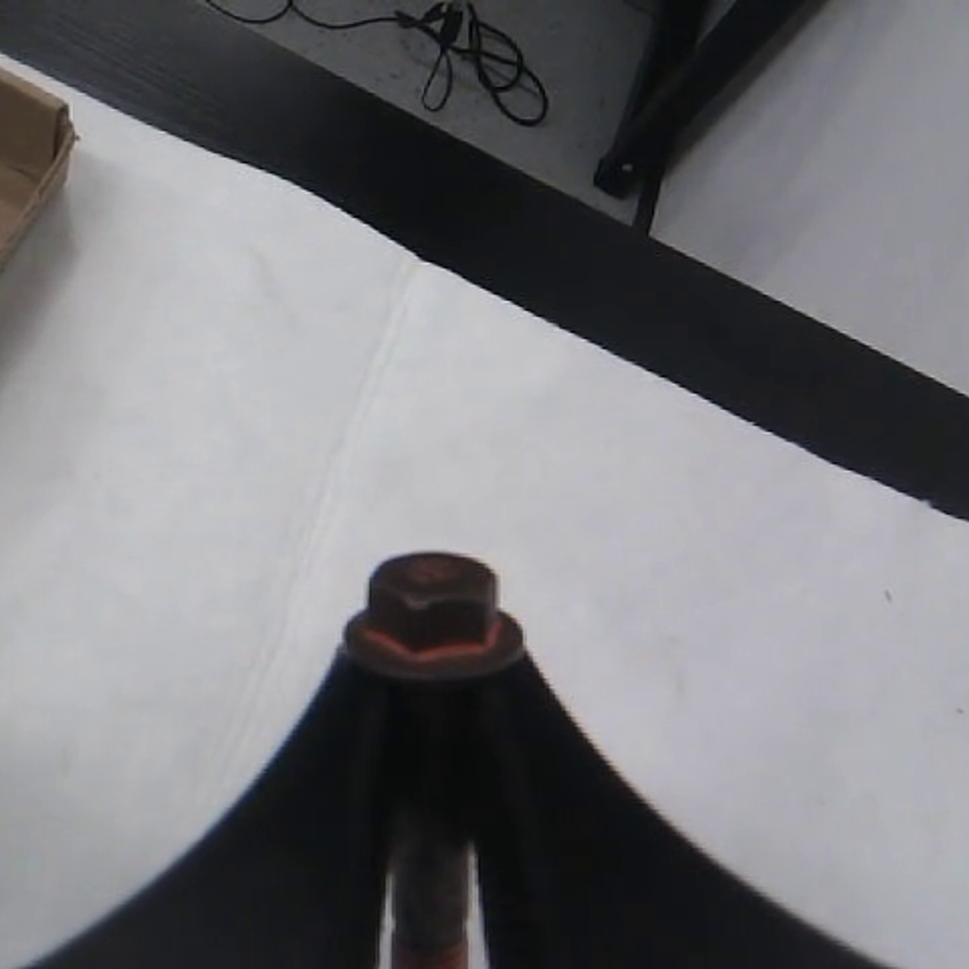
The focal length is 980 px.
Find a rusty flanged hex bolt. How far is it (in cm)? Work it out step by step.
Position in the image: (433, 600)
Opposite edges: (368, 602), (495, 602)
Apparent span = 495 − 368 = 127 px
Real span ≈ 1.5 cm
Depth = focal length × real span / apparent span = 980 × 1.5 / 127 = 11.6 cm
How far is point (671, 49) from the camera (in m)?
1.584
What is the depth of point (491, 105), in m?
1.503
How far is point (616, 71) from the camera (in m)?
1.622
